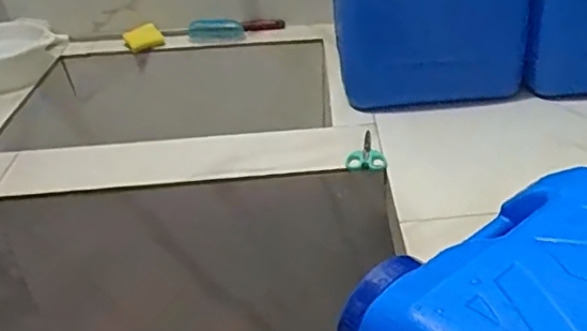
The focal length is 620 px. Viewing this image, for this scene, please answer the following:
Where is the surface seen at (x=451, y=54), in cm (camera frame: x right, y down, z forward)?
(28.8, -20.2, 108.6)

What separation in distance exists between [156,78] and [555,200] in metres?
1.035

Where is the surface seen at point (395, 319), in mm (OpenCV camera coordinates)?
(83, 125, 496)

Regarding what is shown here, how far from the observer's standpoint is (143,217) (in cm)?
99.4

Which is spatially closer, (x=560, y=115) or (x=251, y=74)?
(x=560, y=115)

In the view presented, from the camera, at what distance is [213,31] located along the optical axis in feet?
4.666

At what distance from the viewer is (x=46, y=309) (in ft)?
3.653

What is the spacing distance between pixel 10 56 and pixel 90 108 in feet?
0.568

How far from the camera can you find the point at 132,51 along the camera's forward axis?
1450 millimetres

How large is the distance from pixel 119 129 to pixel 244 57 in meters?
0.317

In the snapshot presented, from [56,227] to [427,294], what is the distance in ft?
2.289

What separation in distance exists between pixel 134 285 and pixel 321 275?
0.323 m

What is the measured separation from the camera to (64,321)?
1.118m

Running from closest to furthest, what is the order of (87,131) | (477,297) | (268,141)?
(477,297), (268,141), (87,131)

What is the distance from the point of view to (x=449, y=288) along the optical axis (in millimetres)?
495

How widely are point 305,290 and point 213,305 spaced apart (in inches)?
6.54

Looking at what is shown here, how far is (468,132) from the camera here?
1078 millimetres

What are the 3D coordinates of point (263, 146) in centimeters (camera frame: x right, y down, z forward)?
(-4.6, -3.2, 101.5)

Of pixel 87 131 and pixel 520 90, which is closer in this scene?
pixel 520 90

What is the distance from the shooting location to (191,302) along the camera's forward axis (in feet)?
3.629

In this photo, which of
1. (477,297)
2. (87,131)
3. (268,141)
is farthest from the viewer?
(87,131)

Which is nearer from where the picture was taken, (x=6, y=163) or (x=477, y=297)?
(x=477, y=297)

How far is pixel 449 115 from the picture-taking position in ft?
3.581
